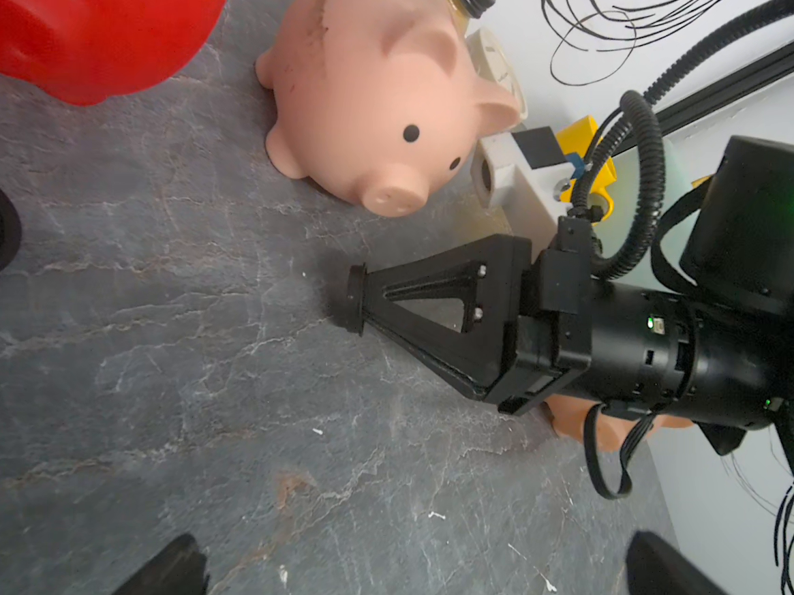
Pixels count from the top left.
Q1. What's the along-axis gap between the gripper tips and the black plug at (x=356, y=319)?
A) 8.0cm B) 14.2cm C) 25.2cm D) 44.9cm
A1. B

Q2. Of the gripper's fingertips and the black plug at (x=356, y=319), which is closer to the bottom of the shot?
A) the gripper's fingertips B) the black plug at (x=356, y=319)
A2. A

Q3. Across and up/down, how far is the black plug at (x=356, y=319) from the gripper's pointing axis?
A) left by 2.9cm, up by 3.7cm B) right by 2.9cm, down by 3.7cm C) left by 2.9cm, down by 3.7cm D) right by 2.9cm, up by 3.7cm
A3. C

